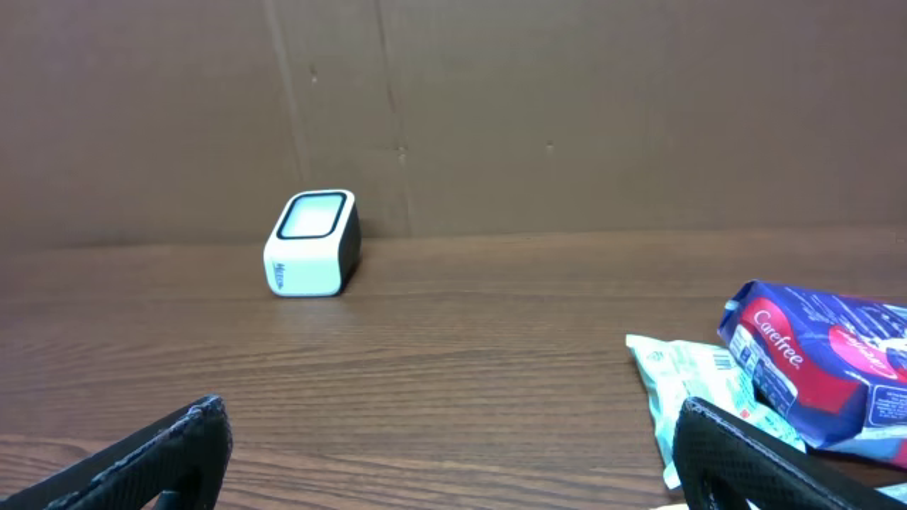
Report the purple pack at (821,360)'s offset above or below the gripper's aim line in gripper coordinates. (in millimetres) 88 mm down
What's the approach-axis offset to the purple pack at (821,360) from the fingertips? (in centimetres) Roughly 13.4 cm
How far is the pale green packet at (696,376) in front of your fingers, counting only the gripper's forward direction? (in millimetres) Roughly 182 mm
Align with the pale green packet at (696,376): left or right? Right
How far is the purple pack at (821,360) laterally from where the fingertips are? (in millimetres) 205 mm to the right
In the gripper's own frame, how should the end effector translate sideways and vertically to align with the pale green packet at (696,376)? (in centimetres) 17.0 cm to the right, 13.8 cm down
